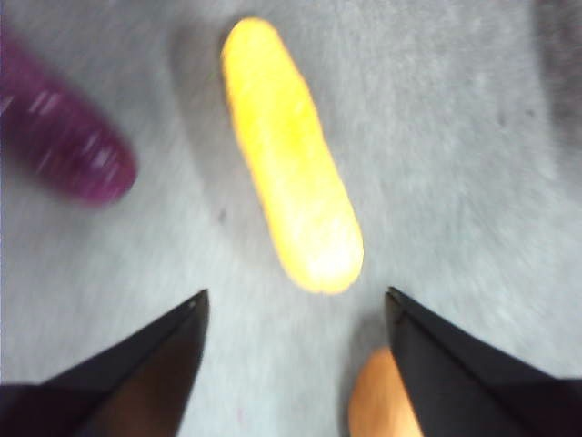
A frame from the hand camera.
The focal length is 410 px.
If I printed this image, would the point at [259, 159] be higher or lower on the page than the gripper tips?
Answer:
Higher.
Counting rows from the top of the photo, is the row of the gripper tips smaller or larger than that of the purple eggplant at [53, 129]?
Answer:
Larger.
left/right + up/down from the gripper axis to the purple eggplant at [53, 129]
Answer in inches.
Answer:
3.8 inches left / 1.9 inches up.
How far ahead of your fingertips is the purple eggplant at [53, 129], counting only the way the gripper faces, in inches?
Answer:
2.1 inches.
